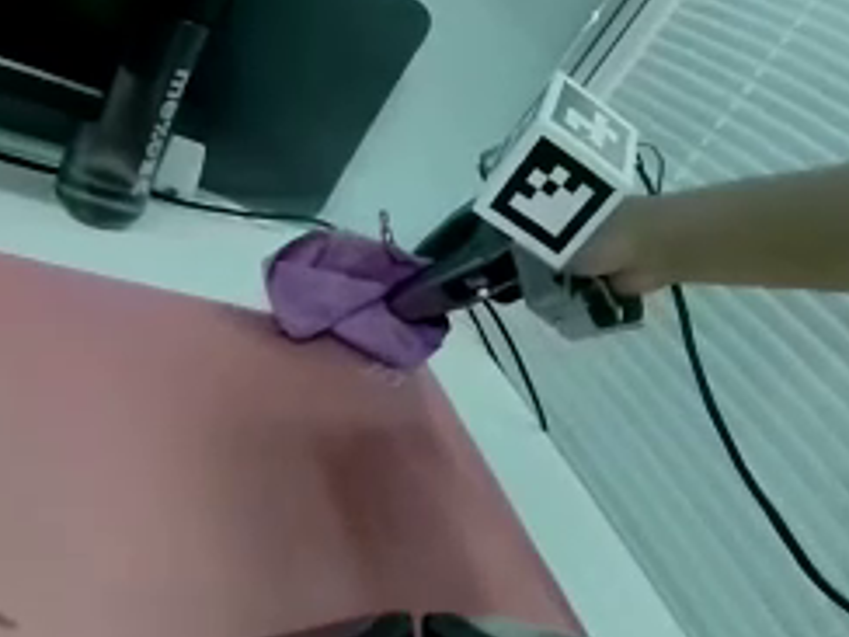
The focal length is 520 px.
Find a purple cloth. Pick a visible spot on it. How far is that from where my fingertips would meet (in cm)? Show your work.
Where the fingertips would meet: pixel (457, 597), depth ≈ 11.0 cm
Purple cloth: pixel (325, 280), depth ≈ 38.6 cm
Forward = object depth - fingertip depth = 38.6 - 11.0 = 27.6 cm
Right of the fingertips ≈ -8.0 cm
Down from the fingertips ≈ -11.1 cm
Straight-line distance = √(forward² + right² + down²) = √(27.6² + (-8.0)² + (-11.1)²) = 30.8 cm
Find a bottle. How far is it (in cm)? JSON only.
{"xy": [116, 158], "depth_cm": 32.3}
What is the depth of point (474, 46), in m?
0.51
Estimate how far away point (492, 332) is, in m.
0.63
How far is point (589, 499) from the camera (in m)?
0.46
